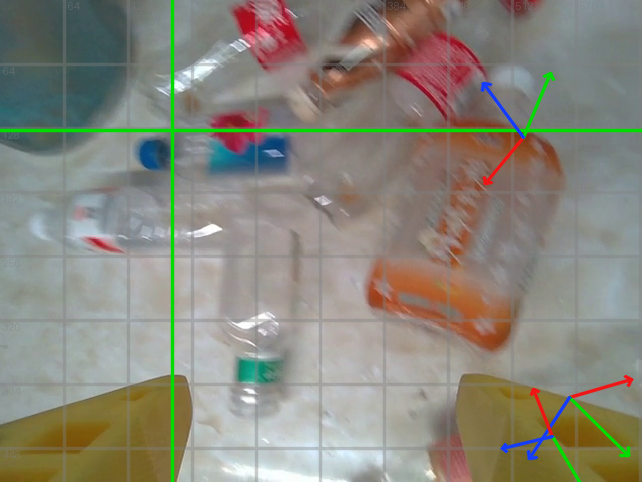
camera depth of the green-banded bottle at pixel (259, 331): 302 mm
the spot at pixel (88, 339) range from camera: 407 mm
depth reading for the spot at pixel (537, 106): 323 mm
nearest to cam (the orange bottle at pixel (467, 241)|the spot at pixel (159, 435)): The spot at pixel (159, 435)
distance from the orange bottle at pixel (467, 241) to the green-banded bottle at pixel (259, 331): 165 mm
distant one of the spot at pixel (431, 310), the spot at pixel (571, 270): The spot at pixel (571, 270)
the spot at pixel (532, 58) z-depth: 330 mm
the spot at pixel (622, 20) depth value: 315 mm
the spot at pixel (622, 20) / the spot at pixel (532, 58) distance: 70 mm
